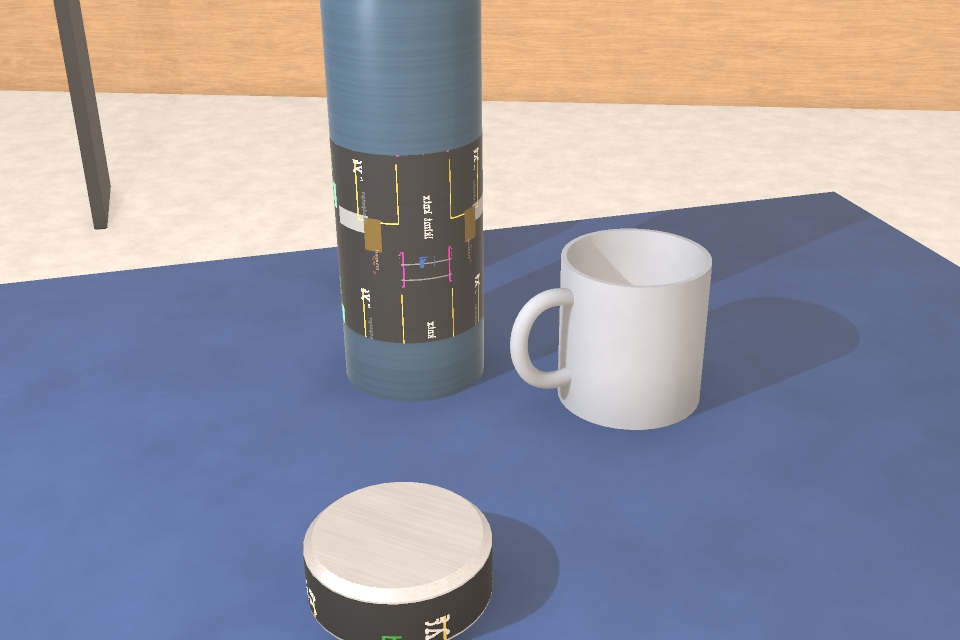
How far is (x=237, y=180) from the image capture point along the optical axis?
2974mm

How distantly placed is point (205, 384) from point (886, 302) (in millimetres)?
474

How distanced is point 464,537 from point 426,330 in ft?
0.590

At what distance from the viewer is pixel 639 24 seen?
351.2 cm

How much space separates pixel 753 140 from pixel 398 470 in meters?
2.869

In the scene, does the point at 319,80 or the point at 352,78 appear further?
the point at 319,80

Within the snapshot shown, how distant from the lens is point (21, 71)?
3.820 m

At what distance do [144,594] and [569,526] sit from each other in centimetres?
20.7

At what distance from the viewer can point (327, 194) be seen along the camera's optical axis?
286.9 centimetres

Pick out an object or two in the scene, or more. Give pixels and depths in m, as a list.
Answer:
- mug (625, 329): 0.601 m

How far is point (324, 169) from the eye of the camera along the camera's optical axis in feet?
10.012

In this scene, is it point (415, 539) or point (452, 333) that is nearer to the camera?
point (415, 539)

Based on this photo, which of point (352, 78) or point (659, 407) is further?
point (659, 407)

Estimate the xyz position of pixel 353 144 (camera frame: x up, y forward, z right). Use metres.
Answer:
(0.096, 0.596, -0.069)

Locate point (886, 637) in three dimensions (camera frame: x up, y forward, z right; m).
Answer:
(-0.139, 0.476, 0.178)

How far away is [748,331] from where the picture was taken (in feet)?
2.422

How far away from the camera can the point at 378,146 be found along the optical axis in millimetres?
589

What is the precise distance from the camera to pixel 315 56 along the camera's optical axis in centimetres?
367.8
